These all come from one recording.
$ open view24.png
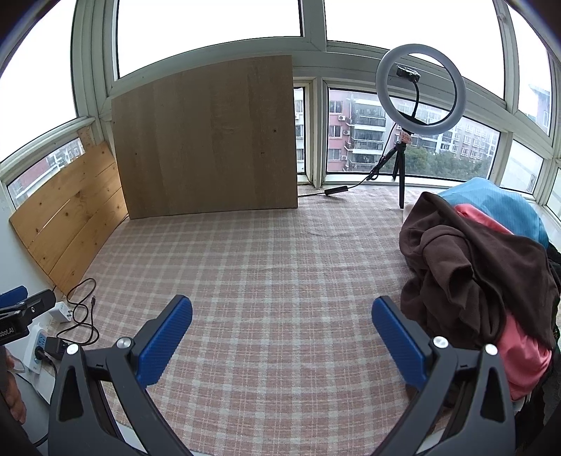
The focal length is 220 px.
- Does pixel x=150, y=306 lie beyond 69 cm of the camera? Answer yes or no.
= No
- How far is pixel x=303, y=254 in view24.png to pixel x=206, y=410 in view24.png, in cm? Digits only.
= 33.7
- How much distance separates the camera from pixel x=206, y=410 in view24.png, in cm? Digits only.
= 20.6
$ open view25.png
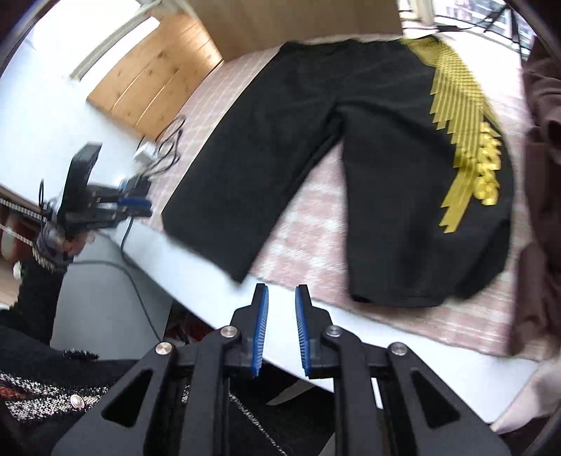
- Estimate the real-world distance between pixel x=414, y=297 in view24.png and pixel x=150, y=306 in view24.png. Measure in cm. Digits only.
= 47.8
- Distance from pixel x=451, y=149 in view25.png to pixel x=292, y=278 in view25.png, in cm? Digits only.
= 21.7
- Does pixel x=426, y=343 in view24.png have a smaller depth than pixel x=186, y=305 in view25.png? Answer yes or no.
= Yes
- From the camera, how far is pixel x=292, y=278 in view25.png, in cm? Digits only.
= 22.2
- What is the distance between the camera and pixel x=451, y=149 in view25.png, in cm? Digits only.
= 15.6
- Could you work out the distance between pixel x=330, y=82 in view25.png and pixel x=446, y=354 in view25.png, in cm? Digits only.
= 37.4
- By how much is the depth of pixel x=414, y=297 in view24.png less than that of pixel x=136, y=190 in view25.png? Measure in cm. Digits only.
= 11.2
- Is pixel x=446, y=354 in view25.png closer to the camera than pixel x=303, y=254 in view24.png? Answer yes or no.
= Yes
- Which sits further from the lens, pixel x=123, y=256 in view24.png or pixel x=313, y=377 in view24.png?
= pixel x=123, y=256 in view24.png
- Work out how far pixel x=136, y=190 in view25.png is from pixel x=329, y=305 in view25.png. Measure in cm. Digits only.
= 47.3
